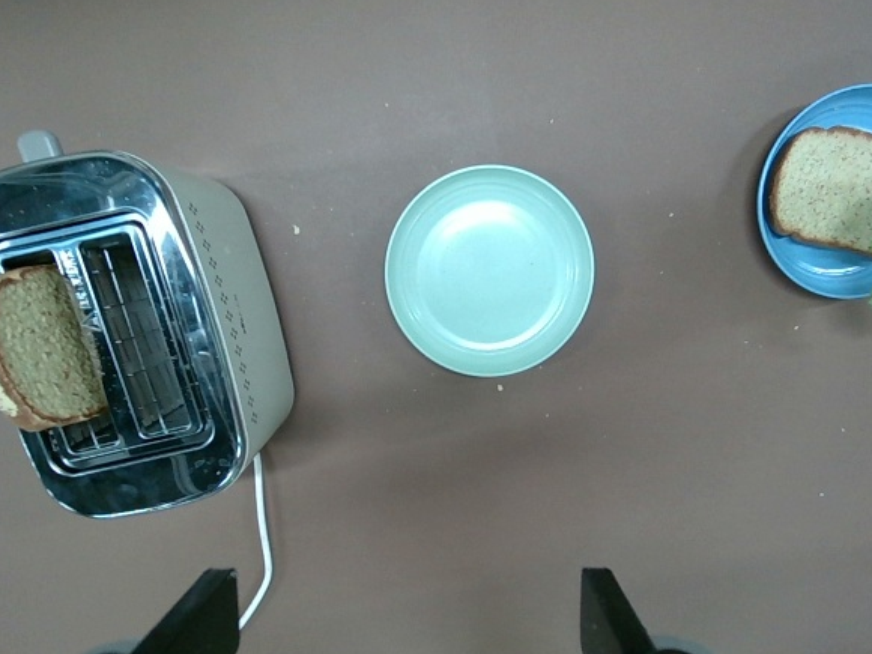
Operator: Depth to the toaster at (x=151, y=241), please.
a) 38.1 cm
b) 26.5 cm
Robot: a
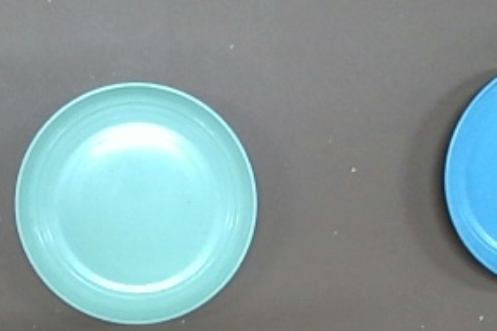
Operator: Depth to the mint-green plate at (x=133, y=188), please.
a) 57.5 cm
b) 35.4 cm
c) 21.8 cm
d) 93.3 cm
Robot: a
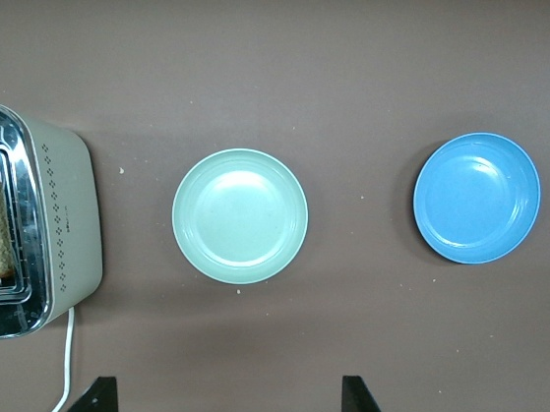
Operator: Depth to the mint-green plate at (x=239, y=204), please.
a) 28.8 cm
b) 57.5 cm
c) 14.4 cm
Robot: b
